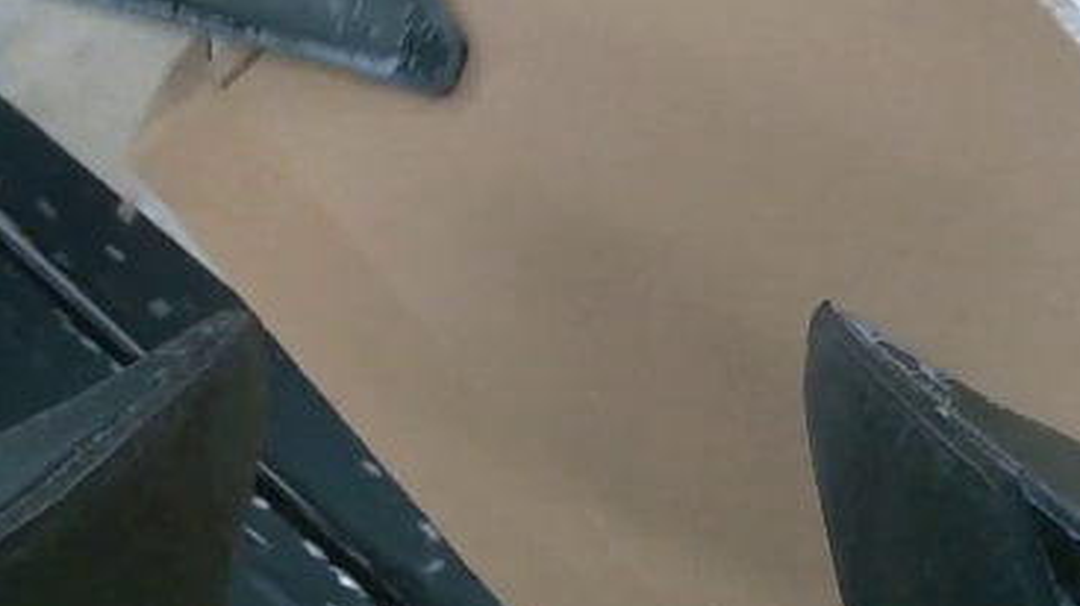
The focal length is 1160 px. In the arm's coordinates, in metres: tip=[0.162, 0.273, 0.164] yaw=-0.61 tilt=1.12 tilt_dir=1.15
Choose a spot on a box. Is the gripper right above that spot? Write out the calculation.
Box: at (766, 89)
Going straight down, the gripper lands at: (705, 377)
Error right in the picture ~ 0.018 m
Error up in the picture ~ 0.054 m
Picture right, in the arm's axes = (cos(yaw), sin(yaw)) = (cos(-0.61), sin(-0.61)) = (0.820, -0.573)
Picture up, in the arm's axes = (-sin(yaw), cos(yaw)) = (0.573, 0.820)
Move = error right * picture right + error up * picture up = 0.018 * (0.820, -0.573) + 0.054 * (0.573, 0.820) = (0.046, 0.034) m
Goal = tip + move = (0.162, 0.273) + (0.046, 0.034) = (0.208, 0.307) m
Length of the move = sqrt(0.046**2 + 0.034**2) = 0.057 m
Lined up (within 0.02 m)? 0.057 >= 0.02, so no
